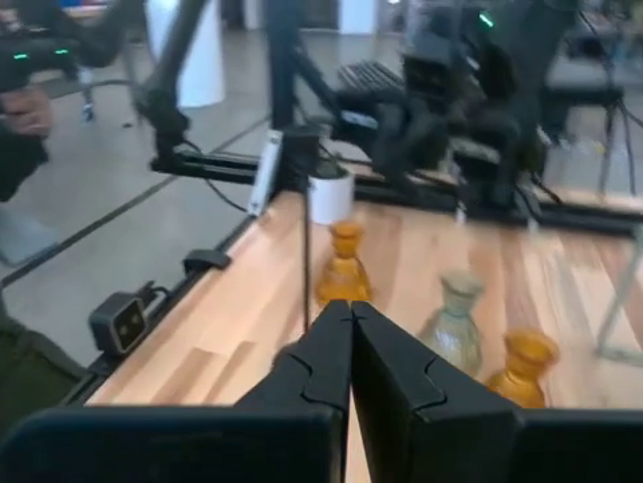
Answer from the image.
For this image, determine the depth of the spot at pixel (x=507, y=192). No need to be exact.
Answer: roughly 67 cm
Camera-to-spot at pixel (x=103, y=395) range? No need to be exact.
Answer: roughly 38 cm
Work out which of the spot at pixel (x=344, y=204) and the spot at pixel (x=594, y=337) is closer to the camera.
Answer: the spot at pixel (x=594, y=337)
How far is the spot at pixel (x=126, y=189) from where the picture was taken? No need to be exact.
Answer: roughly 259 cm
between the spot at pixel (x=537, y=250) and the spot at pixel (x=461, y=38) which is further from camera
Answer: the spot at pixel (x=537, y=250)
Could you tell me how far apart the spot at pixel (x=461, y=38) and the spot at pixel (x=344, y=204) really are? No need to be exact.
Answer: roughly 29 cm
